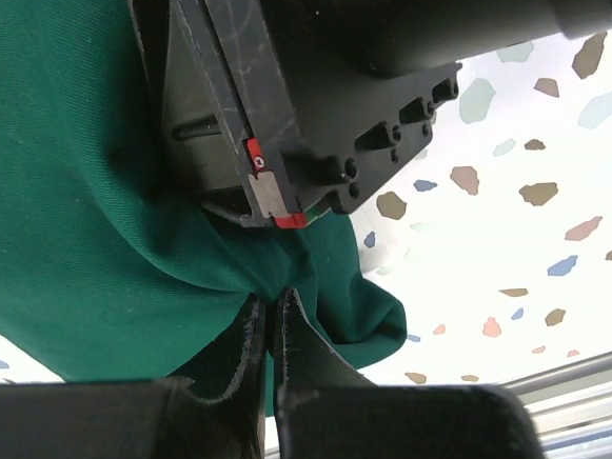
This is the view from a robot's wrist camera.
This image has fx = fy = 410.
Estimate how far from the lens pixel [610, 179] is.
213 millimetres
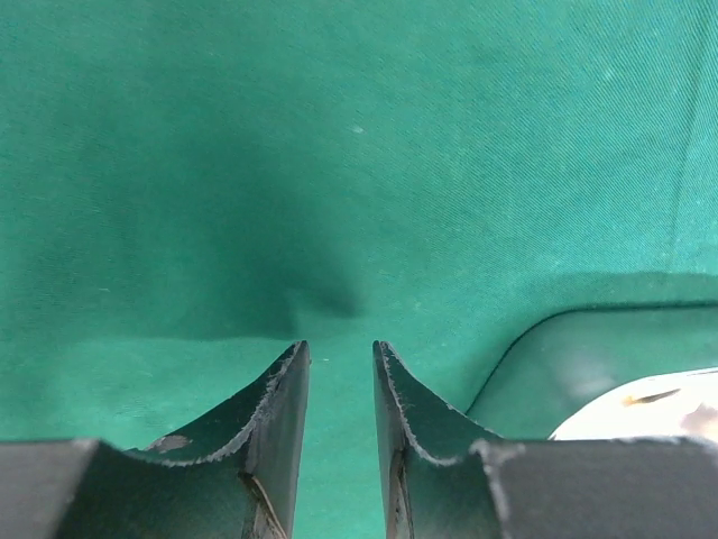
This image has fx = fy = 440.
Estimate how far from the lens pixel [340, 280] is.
145 millimetres
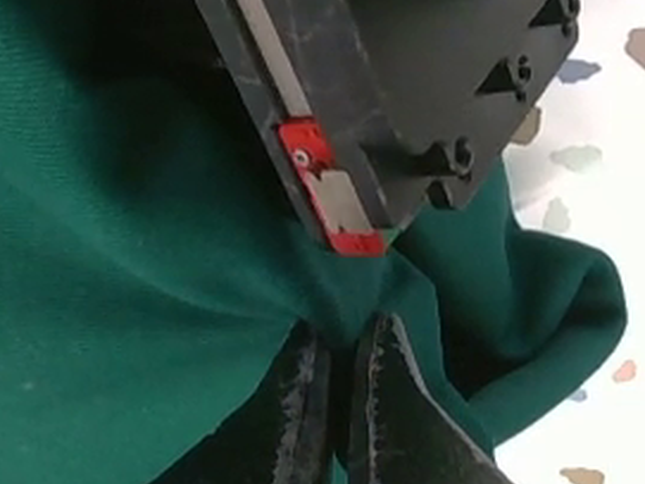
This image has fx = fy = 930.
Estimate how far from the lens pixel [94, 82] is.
133 millimetres
